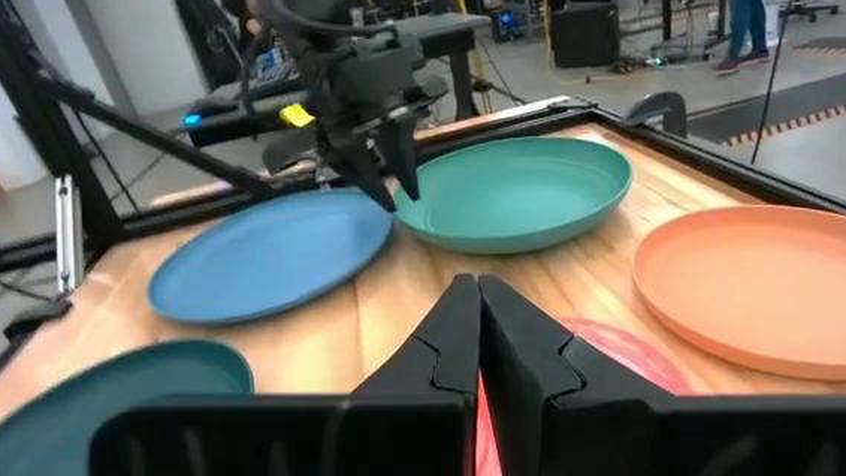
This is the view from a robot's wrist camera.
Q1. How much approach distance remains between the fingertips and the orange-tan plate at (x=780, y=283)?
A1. 20.8 centimetres

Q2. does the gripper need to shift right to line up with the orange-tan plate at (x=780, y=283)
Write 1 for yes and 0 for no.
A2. 1

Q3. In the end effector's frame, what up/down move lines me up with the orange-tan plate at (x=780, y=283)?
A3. down by 11.5 centimetres

